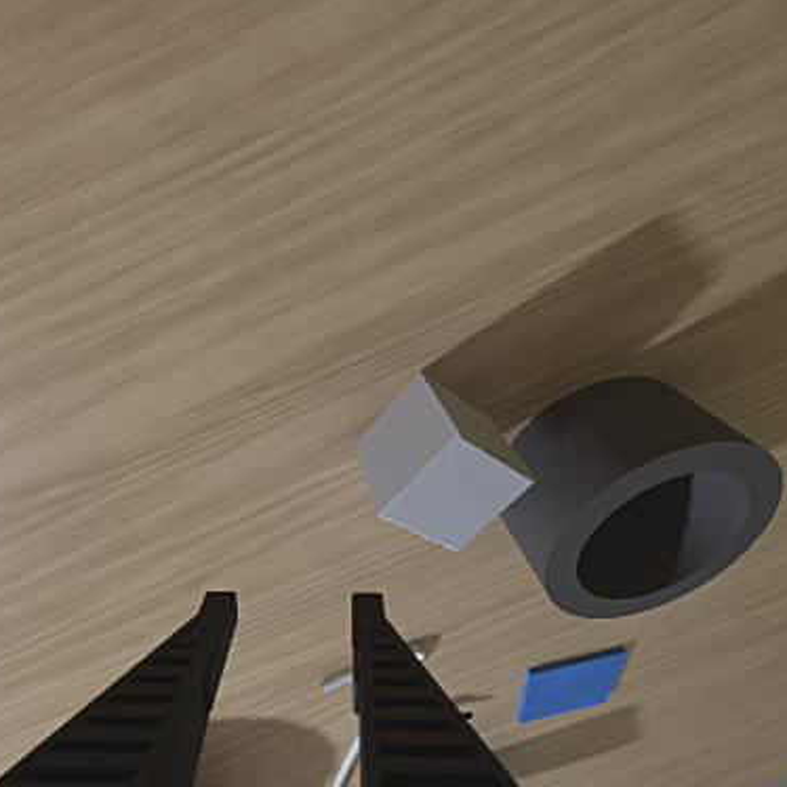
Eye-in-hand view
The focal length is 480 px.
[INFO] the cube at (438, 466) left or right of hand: right
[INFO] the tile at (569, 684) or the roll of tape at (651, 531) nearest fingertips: the roll of tape
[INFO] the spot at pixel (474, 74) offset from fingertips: right by 4.8 cm / up by 11.9 cm / forward by 8.2 cm
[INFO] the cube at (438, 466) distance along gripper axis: 6.8 cm
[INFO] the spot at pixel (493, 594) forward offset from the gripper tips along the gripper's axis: 15.8 cm
